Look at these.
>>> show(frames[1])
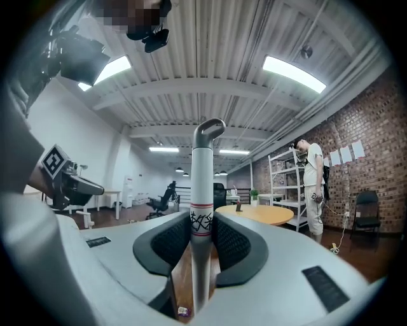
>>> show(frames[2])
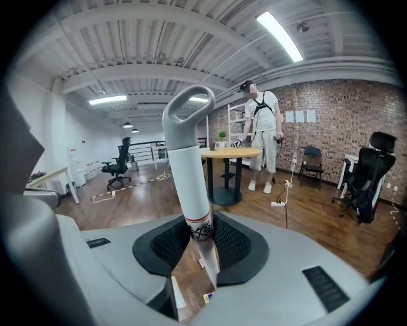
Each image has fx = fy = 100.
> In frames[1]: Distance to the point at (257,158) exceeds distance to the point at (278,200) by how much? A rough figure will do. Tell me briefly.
by 10 ft
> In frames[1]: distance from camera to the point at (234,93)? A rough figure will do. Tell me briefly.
About 7 ft.
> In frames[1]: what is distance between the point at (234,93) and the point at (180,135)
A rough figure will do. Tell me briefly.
About 10 ft, straight-line.
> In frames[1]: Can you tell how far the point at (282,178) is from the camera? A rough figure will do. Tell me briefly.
It's 13 ft away.
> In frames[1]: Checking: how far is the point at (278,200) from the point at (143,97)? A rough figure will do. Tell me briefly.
About 23 ft apart.
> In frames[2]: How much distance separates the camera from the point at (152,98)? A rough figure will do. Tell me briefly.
Somewhere near 17 ft.
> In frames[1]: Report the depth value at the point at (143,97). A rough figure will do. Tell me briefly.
9 ft, roughly.
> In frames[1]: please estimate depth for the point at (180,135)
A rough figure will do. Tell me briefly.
15 ft.
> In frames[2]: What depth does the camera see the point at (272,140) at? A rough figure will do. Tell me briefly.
Estimated at 6 ft.
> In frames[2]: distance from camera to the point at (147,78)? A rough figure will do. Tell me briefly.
Roughly 9 ft.
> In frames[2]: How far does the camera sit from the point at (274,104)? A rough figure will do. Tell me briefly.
The camera is 5 ft from the point at (274,104).
